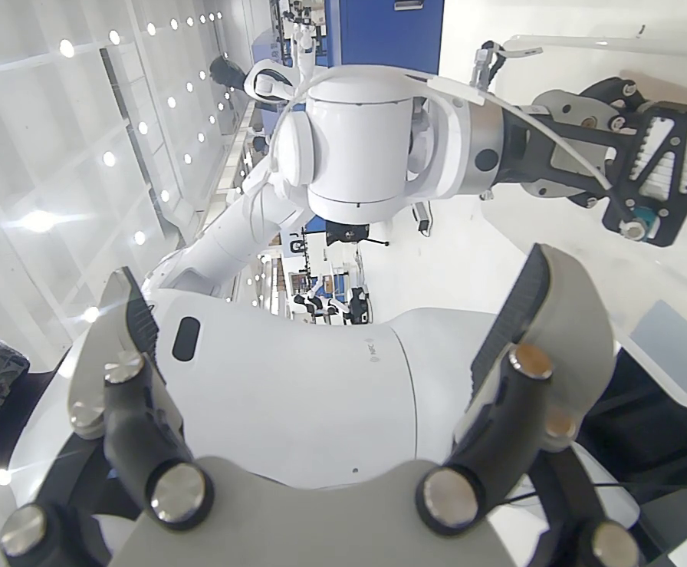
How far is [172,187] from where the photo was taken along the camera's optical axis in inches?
242.67

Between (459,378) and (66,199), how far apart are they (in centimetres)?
502.9

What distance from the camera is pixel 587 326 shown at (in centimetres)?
8.8

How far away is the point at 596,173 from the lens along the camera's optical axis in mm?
211

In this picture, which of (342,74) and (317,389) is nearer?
(342,74)

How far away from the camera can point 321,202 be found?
0.903ft

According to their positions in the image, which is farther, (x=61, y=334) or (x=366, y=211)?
(x=61, y=334)

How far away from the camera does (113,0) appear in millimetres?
4745

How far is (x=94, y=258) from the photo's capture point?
4403 mm

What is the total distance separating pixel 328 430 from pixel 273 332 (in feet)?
0.446

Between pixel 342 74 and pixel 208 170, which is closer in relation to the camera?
pixel 342 74

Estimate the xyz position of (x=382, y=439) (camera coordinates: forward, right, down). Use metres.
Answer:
(0.431, 0.046, 0.172)

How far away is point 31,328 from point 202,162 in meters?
4.554

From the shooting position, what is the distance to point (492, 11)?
0.516 metres

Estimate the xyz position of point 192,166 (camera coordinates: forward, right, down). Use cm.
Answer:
(667.0, -283.8, -224.4)

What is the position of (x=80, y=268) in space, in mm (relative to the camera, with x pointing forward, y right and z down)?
(4186, -3208, -169)

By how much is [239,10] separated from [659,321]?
855.0cm

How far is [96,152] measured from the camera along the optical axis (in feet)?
14.664

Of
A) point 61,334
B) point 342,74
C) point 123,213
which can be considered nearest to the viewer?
point 342,74

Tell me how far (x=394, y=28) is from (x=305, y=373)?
1.342m

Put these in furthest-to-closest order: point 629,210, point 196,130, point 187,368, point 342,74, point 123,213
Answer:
point 196,130, point 123,213, point 187,368, point 342,74, point 629,210

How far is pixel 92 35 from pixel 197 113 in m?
2.535

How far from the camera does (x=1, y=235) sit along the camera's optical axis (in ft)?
10.470
